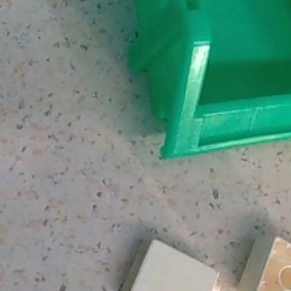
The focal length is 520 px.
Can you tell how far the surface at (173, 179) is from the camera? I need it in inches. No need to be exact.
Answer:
11 in.
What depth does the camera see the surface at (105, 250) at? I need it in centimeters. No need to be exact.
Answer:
26 cm.
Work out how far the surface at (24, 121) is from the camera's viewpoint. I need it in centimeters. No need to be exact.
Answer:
26 cm.
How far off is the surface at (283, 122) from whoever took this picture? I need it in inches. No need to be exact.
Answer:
10 in.
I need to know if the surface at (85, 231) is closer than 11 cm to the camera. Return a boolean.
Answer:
False
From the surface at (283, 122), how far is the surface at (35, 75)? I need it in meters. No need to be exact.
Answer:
0.13 m.
